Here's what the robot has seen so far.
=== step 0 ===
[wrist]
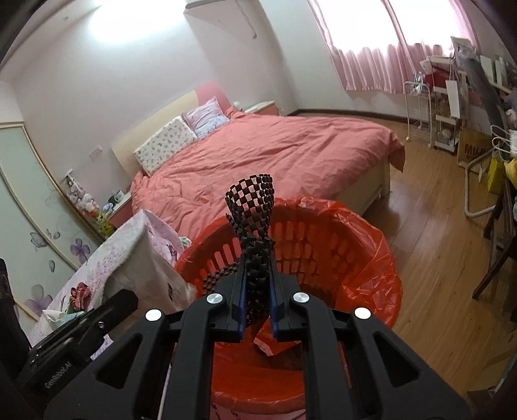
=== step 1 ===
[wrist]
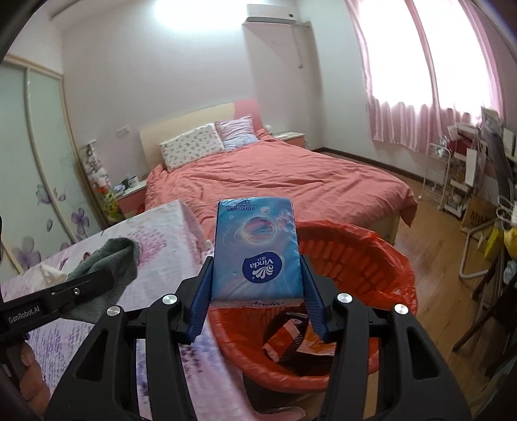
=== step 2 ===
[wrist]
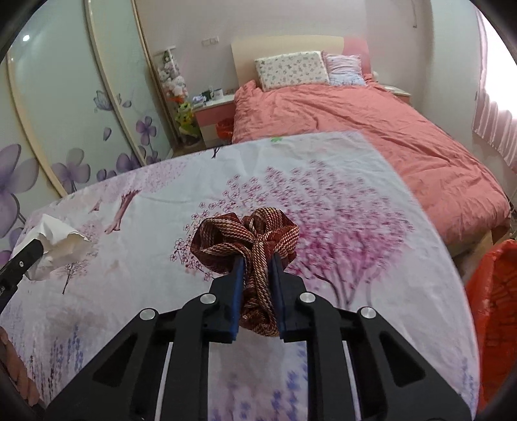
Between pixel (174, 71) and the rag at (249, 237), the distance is 210.8 cm.
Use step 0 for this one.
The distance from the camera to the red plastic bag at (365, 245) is 17.9 cm.
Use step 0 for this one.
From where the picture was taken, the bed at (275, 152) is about 102.5 cm away.
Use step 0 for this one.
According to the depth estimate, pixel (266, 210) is 11.8 cm from the camera.
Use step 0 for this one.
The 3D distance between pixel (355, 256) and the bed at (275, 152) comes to 89.1 cm.
